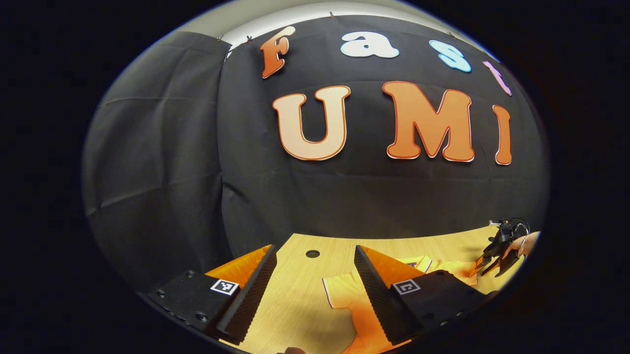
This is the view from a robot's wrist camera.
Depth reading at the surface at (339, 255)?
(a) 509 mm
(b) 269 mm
a
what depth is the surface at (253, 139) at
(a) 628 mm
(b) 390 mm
a
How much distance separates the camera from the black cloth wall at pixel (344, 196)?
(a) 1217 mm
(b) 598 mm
b
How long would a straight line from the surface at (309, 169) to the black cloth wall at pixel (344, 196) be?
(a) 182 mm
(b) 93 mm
a
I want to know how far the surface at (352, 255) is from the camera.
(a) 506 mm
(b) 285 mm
a
